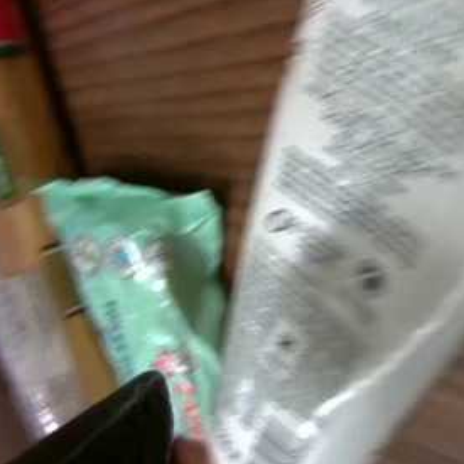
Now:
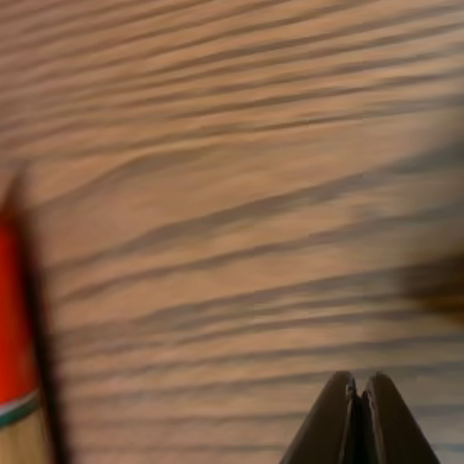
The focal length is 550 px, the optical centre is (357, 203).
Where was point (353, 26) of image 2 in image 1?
out of view
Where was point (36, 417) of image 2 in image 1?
[29, 57]
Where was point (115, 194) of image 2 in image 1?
out of view
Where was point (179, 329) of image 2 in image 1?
out of view
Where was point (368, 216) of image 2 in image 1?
out of view
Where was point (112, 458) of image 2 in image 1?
[89, 94]
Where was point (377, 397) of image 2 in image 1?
on the gripper
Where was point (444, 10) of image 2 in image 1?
out of view
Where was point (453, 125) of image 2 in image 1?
out of view
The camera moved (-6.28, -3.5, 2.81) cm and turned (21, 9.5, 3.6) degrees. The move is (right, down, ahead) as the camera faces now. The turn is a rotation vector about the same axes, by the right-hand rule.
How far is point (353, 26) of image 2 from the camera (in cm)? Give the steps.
In image 1: out of view, so can't triangulate
Depth by eye ≈ 11.9 cm
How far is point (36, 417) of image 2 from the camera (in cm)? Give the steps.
In image 1: (29, 57)
Lens distortion: too large to triangulate
Depth by eye ≈ 15.5 cm
